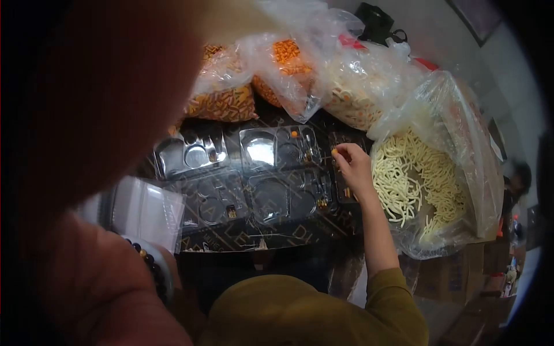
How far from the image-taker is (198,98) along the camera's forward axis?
13.06 inches

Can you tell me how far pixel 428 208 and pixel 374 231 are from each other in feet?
1.20

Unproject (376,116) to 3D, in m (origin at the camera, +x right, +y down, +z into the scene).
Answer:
(0.290, -0.178, 0.458)

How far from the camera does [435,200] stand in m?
0.45

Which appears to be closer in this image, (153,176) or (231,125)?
(153,176)

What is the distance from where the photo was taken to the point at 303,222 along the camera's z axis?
410mm

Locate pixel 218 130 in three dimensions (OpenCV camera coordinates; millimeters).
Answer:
(-156, -115, 418)

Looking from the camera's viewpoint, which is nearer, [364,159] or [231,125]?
[364,159]

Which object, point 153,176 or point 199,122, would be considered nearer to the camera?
point 153,176

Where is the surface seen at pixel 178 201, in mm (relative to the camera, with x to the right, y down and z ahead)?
(-244, 63, 370)

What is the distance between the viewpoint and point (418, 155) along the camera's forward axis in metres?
0.48

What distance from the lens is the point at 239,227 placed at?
0.38 metres

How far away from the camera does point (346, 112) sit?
1.461 ft

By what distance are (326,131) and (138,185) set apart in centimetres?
54.6

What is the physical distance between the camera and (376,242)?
1.029 ft

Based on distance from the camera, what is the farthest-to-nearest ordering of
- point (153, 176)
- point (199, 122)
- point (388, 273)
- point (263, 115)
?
point (263, 115)
point (199, 122)
point (153, 176)
point (388, 273)

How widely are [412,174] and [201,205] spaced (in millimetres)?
651

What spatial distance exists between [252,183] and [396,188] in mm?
414

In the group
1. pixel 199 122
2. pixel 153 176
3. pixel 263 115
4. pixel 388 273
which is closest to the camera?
pixel 388 273

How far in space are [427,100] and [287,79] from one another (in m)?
0.38

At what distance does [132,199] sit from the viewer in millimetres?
339

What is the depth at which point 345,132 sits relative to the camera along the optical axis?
19.65 inches

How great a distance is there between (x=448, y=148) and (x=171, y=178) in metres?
0.71
